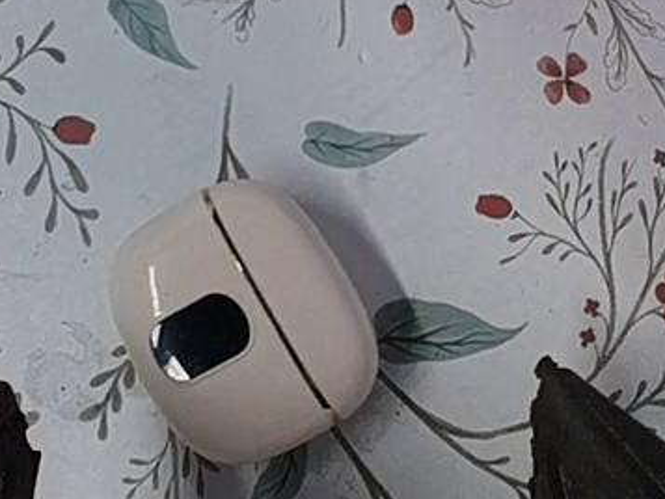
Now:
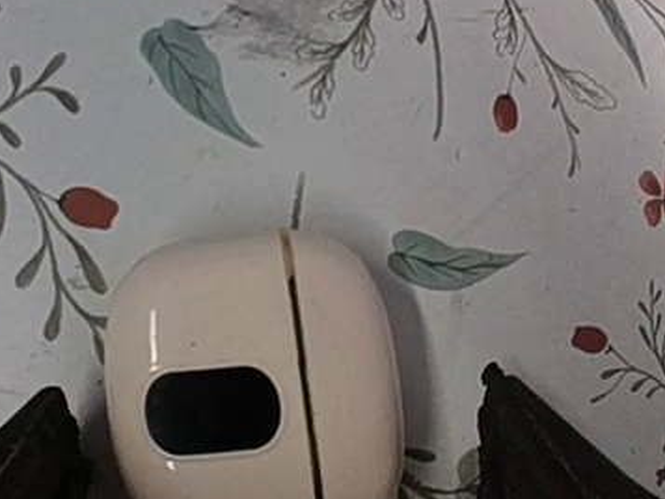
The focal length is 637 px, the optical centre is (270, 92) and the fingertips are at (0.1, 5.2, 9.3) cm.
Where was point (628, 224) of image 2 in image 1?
[527, 103]
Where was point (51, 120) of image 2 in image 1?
[46, 70]
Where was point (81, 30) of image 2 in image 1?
[65, 3]
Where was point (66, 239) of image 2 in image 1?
[59, 155]
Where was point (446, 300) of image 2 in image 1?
[354, 176]
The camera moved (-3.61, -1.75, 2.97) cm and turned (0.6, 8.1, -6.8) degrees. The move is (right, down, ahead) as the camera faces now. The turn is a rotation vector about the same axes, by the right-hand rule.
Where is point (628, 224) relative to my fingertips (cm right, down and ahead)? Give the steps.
In image 1: (527, 103)
Lens distortion: too large to triangulate
Estimated depth ≈ 11.7 cm
Right of the camera ≈ 7.5 cm
Down from the camera ≈ 2.8 cm
From the fingertips = (right, down, depth) − fingertips = (7.5, 2.8, 11.7) − (0.1, 5.2, 9.3) = (7.4, -2.4, 2.4) cm
If I closed now, would that point be between the fingertips? no
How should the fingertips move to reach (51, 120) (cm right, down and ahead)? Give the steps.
In image 1: (46, 70)
Lens distortion: small
Corrected for the turn = (46, 70) rotated by (-0.6, -8.1, 6.8) degrees = (-57, 42)
Shift in x = -57 − 51 = -108 px
Pixels from centre = -57 − 270 = -327 px
Depth = (focal length × move right − pixels from centre × move ahead) ÷ shift = (637 × (-3.61) − (-327) × 2.97) ÷ (-108) = (-2299.57 − (-971.19)) ÷ (-108) = -1328.38 ÷ (-108) = 12.3 cm
Right of the camera ≈ -4.4 cm
Down from the camera ≈ 0.6 cm
From the fingertips = (right, down, depth) − fingertips = (-4.4, 0.6, 12.3) − (0.1, 5.2, 9.3) = (-4.5, -4.6, 3.0) cm
If I closed now, would that point be between the fingertips? no
